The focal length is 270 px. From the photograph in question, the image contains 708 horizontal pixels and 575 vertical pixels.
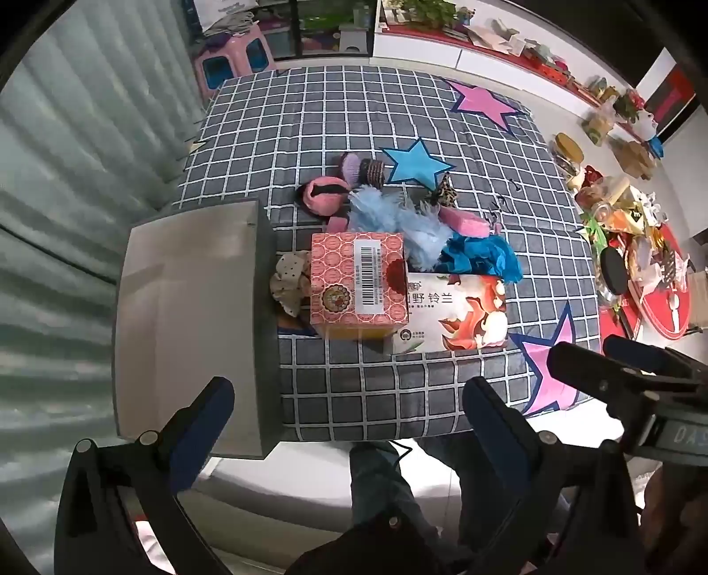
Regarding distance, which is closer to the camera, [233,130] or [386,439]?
[386,439]

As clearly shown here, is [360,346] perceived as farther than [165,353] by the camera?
Yes

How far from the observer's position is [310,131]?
416 mm

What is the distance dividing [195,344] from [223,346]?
0.034m

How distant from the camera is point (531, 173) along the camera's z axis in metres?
0.415

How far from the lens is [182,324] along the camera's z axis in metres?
0.244

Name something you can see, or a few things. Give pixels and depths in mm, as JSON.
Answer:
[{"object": "grey checked cloth", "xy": [398, 132], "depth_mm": 420}, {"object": "pink barcoded box", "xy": [356, 283], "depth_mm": 206}]

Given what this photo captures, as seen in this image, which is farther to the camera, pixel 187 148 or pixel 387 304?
pixel 187 148

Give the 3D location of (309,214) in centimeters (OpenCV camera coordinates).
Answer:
(-5.6, -12.5, 37.7)

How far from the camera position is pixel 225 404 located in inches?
3.79

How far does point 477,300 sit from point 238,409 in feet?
0.917

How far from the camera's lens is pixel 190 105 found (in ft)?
3.057

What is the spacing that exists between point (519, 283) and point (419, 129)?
0.328 metres

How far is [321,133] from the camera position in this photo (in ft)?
1.361

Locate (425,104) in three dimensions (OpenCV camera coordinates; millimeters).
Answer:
(164, -414, 446)

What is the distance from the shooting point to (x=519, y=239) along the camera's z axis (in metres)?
0.377

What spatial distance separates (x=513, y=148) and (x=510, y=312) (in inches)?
14.22

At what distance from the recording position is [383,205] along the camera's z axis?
0.995 feet
